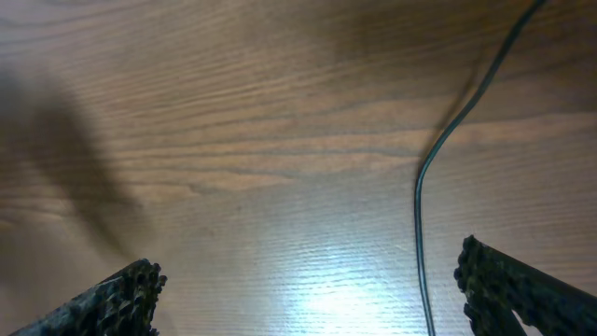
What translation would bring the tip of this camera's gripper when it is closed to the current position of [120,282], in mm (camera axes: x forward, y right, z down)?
(-16, -46, -5)

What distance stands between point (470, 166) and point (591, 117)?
82 millimetres

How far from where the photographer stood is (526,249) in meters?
0.217

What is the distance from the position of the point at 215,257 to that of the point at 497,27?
29.6 centimetres

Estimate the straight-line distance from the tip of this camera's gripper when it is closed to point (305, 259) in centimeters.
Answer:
17.1

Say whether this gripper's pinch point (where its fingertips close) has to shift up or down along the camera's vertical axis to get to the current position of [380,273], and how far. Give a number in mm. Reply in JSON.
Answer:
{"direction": "down", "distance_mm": 52}

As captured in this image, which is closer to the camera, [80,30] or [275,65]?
[275,65]

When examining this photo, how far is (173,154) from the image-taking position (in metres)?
0.290

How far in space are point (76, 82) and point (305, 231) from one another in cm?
28.7

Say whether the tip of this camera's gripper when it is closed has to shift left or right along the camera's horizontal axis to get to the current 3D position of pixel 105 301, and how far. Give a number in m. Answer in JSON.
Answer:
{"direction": "left", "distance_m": 0.045}

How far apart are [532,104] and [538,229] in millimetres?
90

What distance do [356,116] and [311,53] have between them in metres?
0.066

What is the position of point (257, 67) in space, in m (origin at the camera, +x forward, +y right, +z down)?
(0.266, -0.033, -0.087)

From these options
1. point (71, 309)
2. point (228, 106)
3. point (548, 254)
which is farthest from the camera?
point (228, 106)

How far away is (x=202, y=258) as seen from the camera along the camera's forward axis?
28.5cm

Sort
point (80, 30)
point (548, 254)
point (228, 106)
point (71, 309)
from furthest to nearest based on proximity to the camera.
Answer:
point (80, 30)
point (228, 106)
point (548, 254)
point (71, 309)

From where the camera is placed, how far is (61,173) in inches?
12.87

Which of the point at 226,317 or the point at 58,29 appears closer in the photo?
the point at 226,317

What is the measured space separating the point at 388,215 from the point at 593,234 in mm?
136

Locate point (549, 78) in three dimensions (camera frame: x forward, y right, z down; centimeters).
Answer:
(21.1, 17.9, -6.2)

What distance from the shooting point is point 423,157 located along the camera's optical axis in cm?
23.3

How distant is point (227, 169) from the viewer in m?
0.276

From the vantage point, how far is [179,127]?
28.8 centimetres

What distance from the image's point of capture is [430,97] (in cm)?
23.1

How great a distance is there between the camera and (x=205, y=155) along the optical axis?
28.1cm

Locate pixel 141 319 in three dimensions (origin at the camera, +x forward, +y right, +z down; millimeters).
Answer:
(86, -44, 44)

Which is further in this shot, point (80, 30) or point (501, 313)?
point (80, 30)
